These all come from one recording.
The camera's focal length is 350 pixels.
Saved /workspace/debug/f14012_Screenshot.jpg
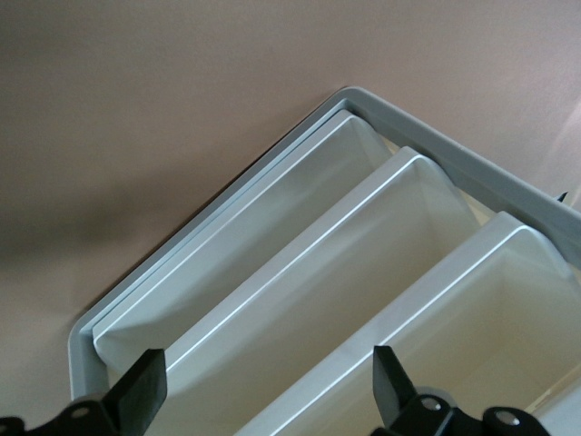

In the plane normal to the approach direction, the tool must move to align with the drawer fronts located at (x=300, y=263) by 1.4 cm right and 3.4 cm up.
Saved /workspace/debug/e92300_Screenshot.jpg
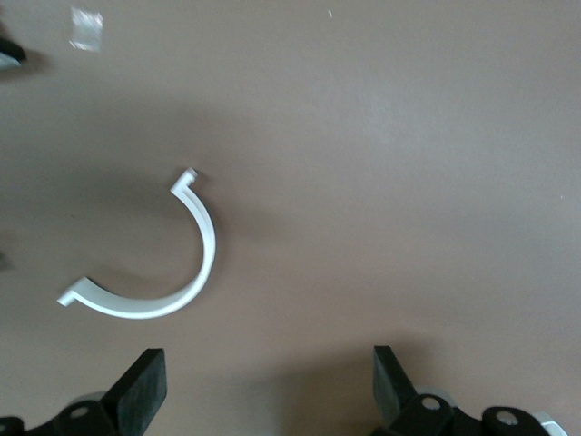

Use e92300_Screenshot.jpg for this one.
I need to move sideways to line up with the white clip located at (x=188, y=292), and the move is 10.2 cm left.
